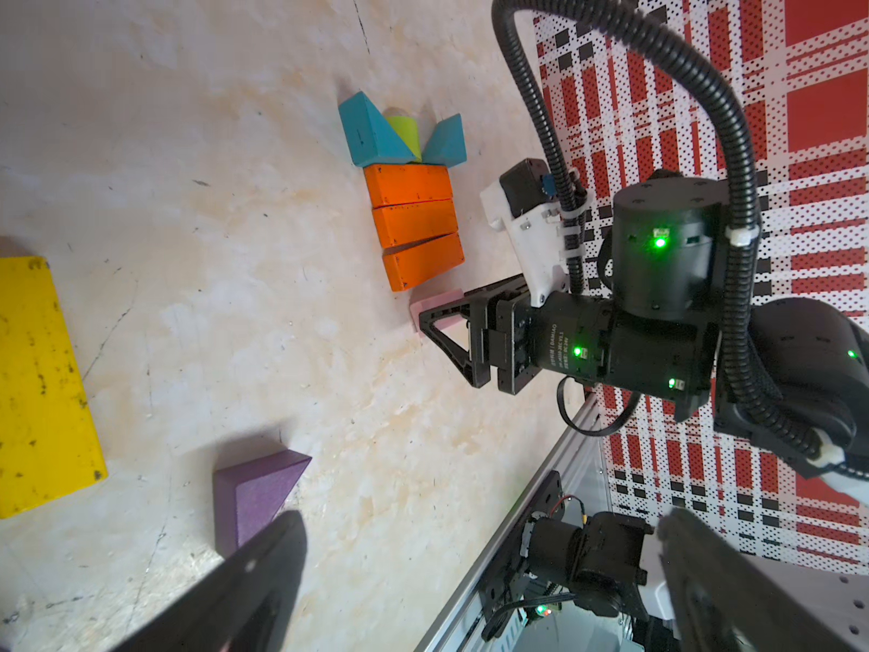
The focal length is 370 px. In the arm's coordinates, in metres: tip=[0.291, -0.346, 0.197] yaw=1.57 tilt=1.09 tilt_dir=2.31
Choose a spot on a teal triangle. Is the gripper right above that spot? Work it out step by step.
Teal triangle: pixel (373, 141)
Where the gripper would land: (211, 459)
Error right in the image ≈ 0.065 m
Error up in the image ≈ 0.197 m
Image right, in the arm's axes = (cos(yaw), sin(yaw)) = (cos(1.57), sin(1.57)) = (0.001, 1.000)
Image up, in the arm's axes = (-sin(yaw), cos(yaw)) = (-1.000, 0.001)
Move = error right · image right + error up · image up = 0.065 · (0.001, 1.000) + 0.197 · (-1.000, 0.001) = (-0.197, 0.065) m
Goal = tip + move = (0.291, -0.346) + (-0.197, 0.065) = (0.094, -0.281) m
Length of the move = √((-0.197)² + 0.065²) = 0.207 m
Lined up (within 0.02 m)? 0.207 ≥ 0.02, so no
